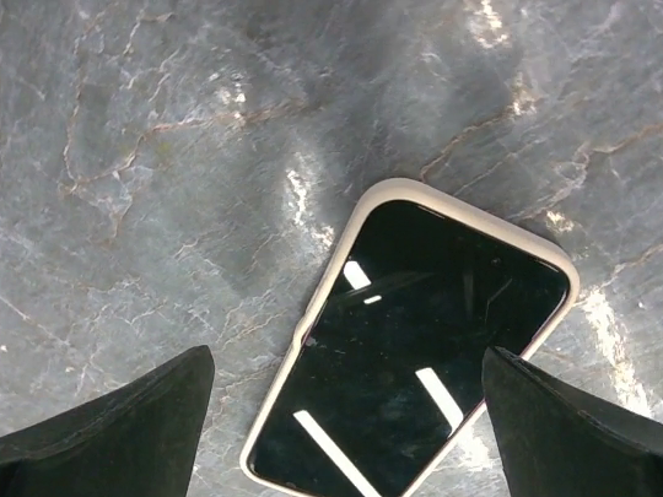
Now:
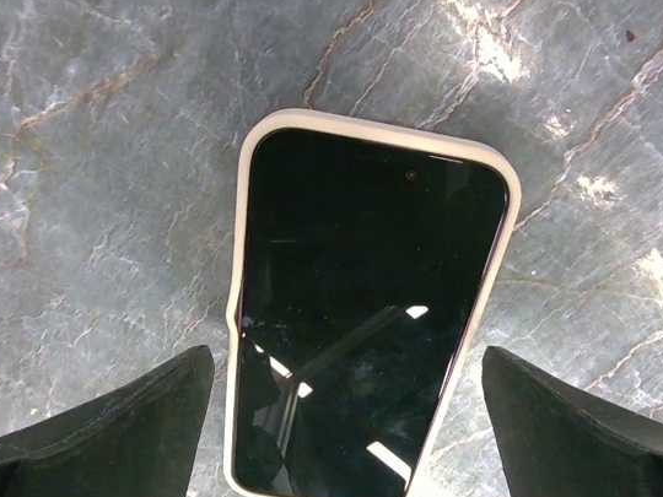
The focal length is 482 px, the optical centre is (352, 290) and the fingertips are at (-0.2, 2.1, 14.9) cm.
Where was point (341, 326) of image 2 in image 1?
[391, 363]
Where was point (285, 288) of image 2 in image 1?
[355, 323]
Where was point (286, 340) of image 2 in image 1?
[340, 364]
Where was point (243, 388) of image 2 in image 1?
[286, 392]
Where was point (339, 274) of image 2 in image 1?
[407, 322]
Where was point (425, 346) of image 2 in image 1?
[456, 392]
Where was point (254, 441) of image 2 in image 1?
[277, 436]
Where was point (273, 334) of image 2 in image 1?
[330, 356]
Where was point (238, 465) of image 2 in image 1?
[253, 453]
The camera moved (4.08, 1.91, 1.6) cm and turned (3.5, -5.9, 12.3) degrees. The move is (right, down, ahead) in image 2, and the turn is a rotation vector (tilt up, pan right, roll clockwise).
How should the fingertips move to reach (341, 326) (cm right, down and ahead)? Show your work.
Match in image 1: (391, 363)
Lens distortion: small
With the camera's turn undone = (391, 363) rotated by (-3.5, 5.9, -12.3) degrees = (460, 379)
Disparity in x = 460 − 341 = 119 px
Pixels from centre = 460 − 352 = 108 px
Depth = (focal length × move right − pixels from centre × move ahead) ÷ disparity = (482 × 4.08 − 108 × 1.6) ÷ 119 = (1966.56 − 172.8) ÷ 119 = 1793.76 ÷ 119 = 15.1 cm
Right of the camera = (x − centre x) × depth ÷ focal length = (341 − 352) × 15.1 ÷ 482 = -0.3 cm
Down from the camera = (y − centre y) × depth ÷ focal length = (326 − 290) × 15.1 ÷ 482 = 1.1 cm
Offset = (right, down, depth) − fingertips = (-0.3, 1.1, 15.1) − (-0.2, 2.1, 14.9) = (-0.1, -1.0, 0.2) cm
Would closing now pinch that exact spot? maybe
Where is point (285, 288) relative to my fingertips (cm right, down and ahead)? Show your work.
Match in image 1: (355, 323)
Lens distortion: small
With the camera's turn undone = (355, 323) rotated by (-3.5, 5.9, -12.3) degrees = (415, 346)
Disparity in x = 415 − 285 = 130 px
Pixels from centre = 415 − 352 = 63 px
Depth = (focal length × move right − pixels from centre × move ahead) ÷ disparity = (482 × 4.08 − 63 × 1.6) ÷ 130 = (1966.56 − 100.8) ÷ 130 = 1865.76 ÷ 130 = 14.4 cm
Right of the camera = (x − centre x) × depth ÷ focal length = (285 − 352) × 14.4 ÷ 482 = -2.0 cm
Down from the camera = (y − centre y) × depth ÷ focal length = (288 − 290) × 14.4 ÷ 482 = -0.1 cm
Offset = (right, down, depth) − fingertips = (-2.0, -0.1, 14.4) − (-0.2, 2.1, 14.9) = (-1.8, -2.2, -0.5) cm
Would closing now pinch that exact spot? maybe
